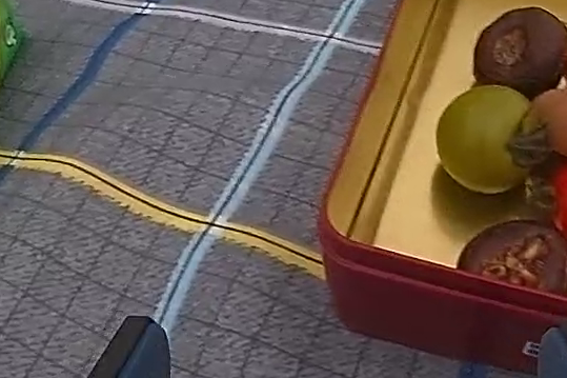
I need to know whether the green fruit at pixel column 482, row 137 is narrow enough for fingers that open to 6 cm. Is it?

yes

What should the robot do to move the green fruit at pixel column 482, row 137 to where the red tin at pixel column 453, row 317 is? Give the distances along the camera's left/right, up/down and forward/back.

left by 1.5 cm, down by 5.0 cm, back by 3.9 cm

